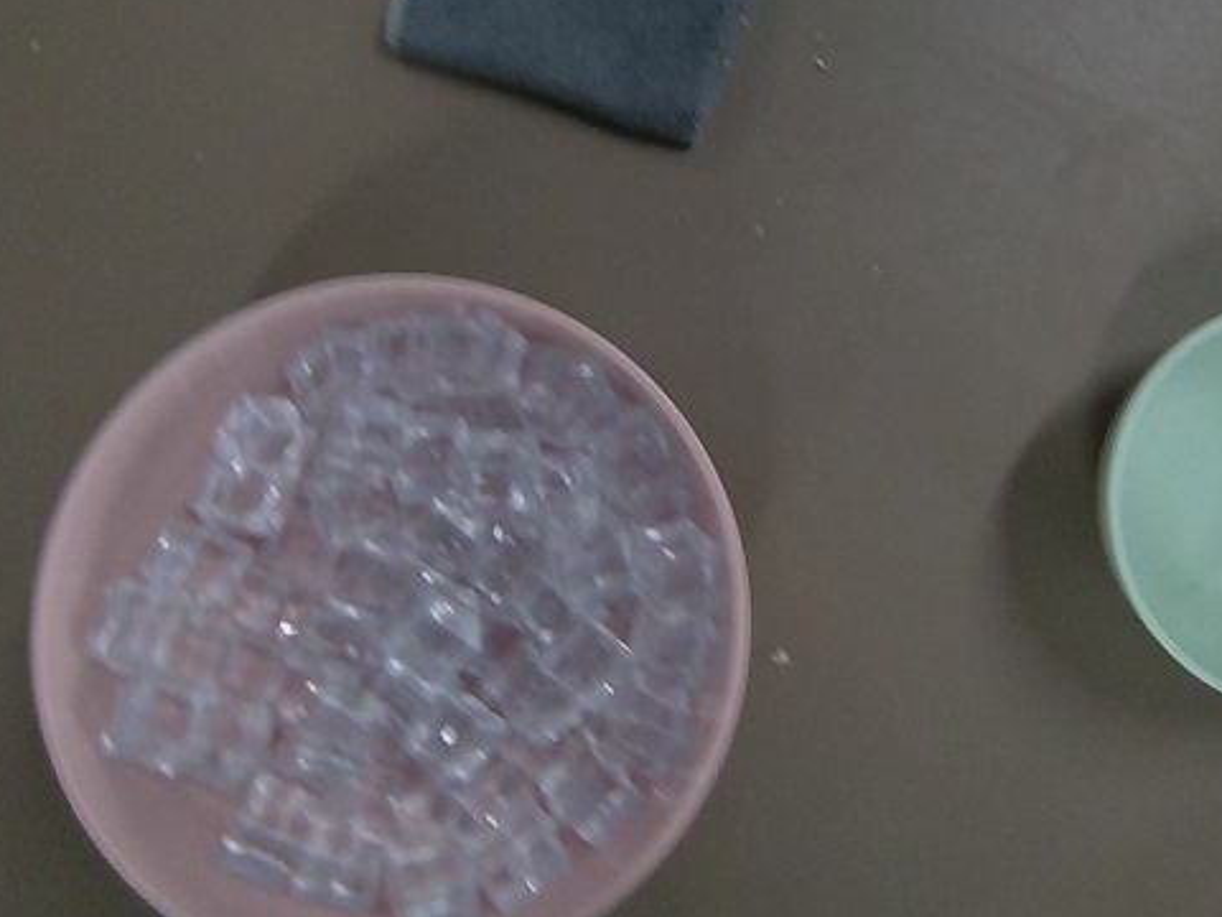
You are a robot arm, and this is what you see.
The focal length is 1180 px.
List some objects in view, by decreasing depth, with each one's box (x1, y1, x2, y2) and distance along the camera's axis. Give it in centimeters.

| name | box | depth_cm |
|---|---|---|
| clear plastic cube | [191, 395, 308, 537] | 36.9 |
| clear plastic cube | [140, 520, 255, 604] | 36.5 |
| clear plastic cube | [481, 660, 580, 744] | 36.5 |
| clear plastic cube | [288, 329, 369, 415] | 36.4 |
| clear plastic cube | [540, 619, 631, 708] | 36.4 |
| clear plastic cube | [519, 344, 624, 443] | 36.1 |
| clear plastic cube | [537, 739, 642, 848] | 35.7 |
| clear plastic cube | [586, 683, 695, 779] | 35.6 |
| clear plastic cube | [626, 522, 718, 616] | 35.6 |
| clear plastic cube | [629, 606, 718, 698] | 35.5 |
| clear plastic cube | [89, 581, 188, 675] | 35.4 |
| clear plastic cube | [102, 678, 206, 777] | 35.1 |
| clear plastic cube | [481, 830, 573, 914] | 34.9 |

